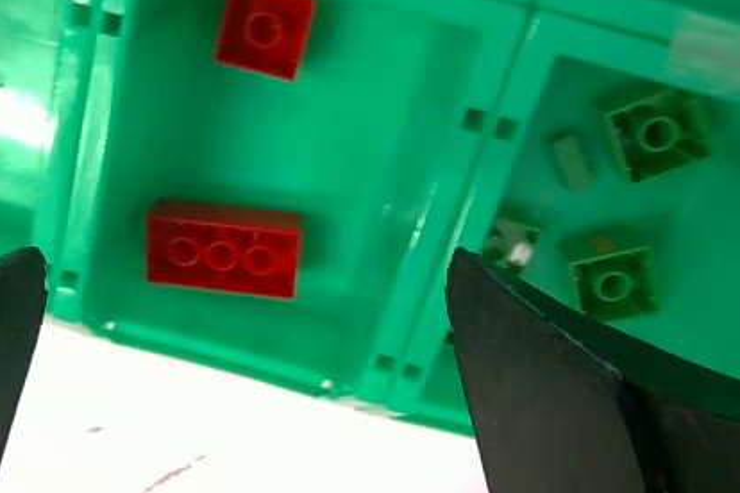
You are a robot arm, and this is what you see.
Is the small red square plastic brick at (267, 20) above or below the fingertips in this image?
Above
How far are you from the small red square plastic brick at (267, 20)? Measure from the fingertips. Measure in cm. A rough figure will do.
13 centimeters
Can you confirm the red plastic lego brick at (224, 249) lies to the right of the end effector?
No
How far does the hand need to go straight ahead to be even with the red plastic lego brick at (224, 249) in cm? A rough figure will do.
8 centimeters
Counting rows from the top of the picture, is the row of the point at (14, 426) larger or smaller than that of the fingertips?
Larger
